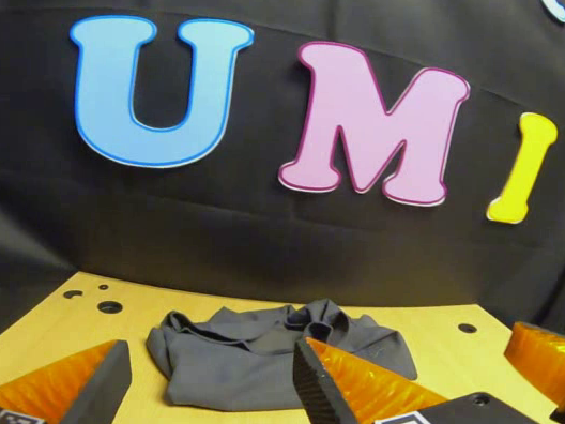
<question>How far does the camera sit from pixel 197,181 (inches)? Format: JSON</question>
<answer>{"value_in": 24.3}</answer>
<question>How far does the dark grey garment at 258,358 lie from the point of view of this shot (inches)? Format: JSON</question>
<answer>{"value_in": 21.3}</answer>
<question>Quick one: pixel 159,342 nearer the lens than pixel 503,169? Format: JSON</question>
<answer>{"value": true}</answer>
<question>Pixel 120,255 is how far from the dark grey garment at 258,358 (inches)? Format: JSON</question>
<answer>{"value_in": 15.2}</answer>
